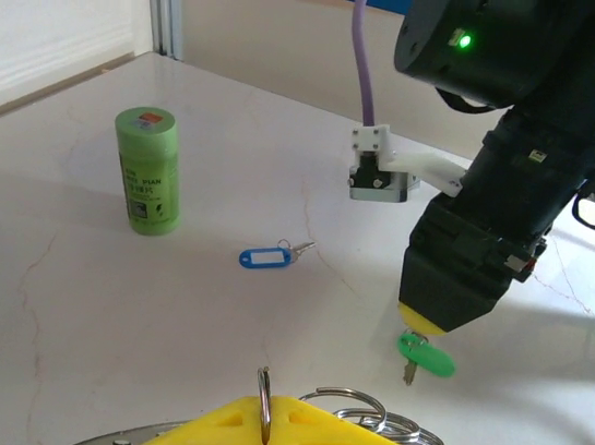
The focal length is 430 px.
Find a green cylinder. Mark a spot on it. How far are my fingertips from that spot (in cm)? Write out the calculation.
Where the fingertips would meet: at (267, 420), depth ≈ 9.4 cm
Green cylinder: at (146, 130), depth ≈ 34.2 cm
Ahead = object depth - fingertip depth = 34.2 - 9.4 = 24.8 cm
Right of the fingertips ≈ -9.2 cm
Down from the fingertips ≈ -13.9 cm
Total distance = √(ahead² + right² + down²) = √(24.8² + (-9.2)² + (-13.9)²) = 29.9 cm
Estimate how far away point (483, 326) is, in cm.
37.1
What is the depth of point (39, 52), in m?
0.59
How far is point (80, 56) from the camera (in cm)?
64.5
